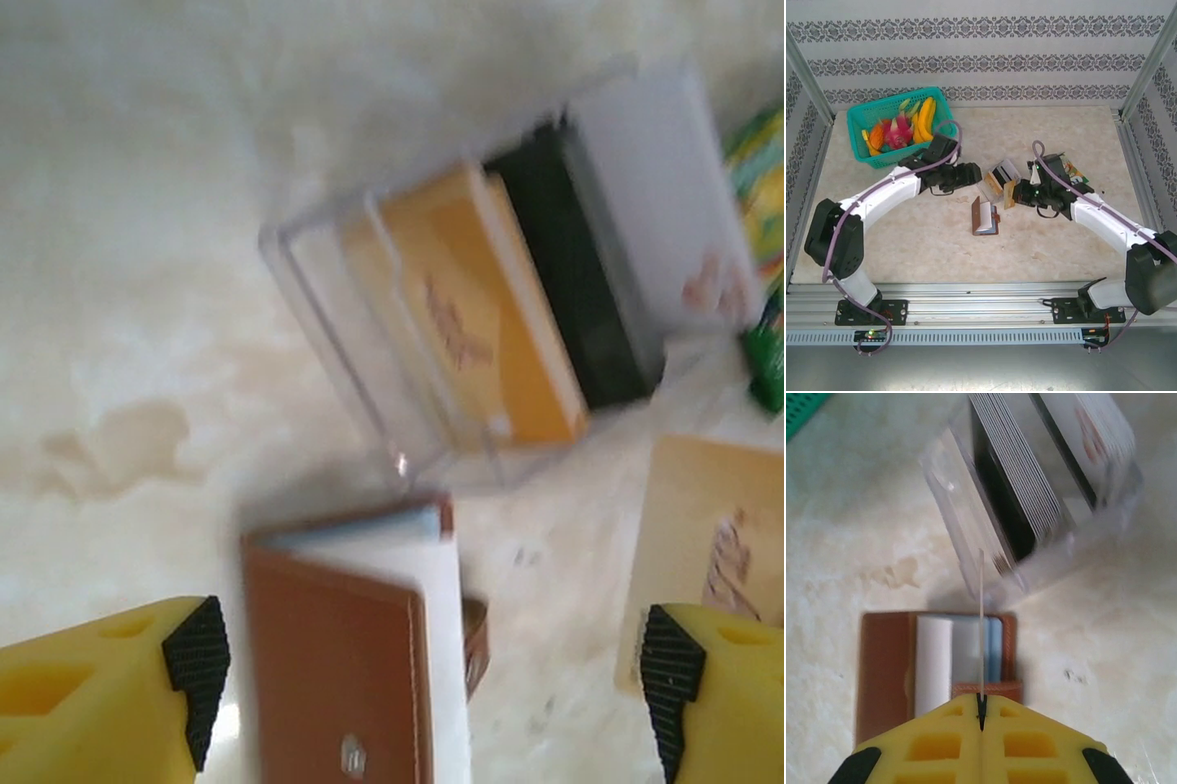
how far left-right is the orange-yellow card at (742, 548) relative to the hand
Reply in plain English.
8.7cm right or so.
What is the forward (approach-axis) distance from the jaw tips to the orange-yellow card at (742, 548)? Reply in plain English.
Roughly 7.5cm.
